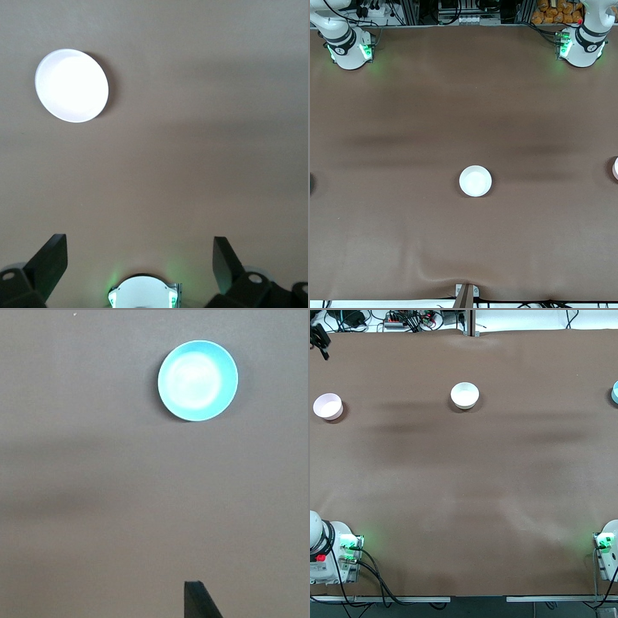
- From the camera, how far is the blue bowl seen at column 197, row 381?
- Roughly 58.4cm.
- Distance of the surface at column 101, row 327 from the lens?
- Roughly 55.7cm.
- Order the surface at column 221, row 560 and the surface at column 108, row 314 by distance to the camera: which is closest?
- The surface at column 108, row 314.
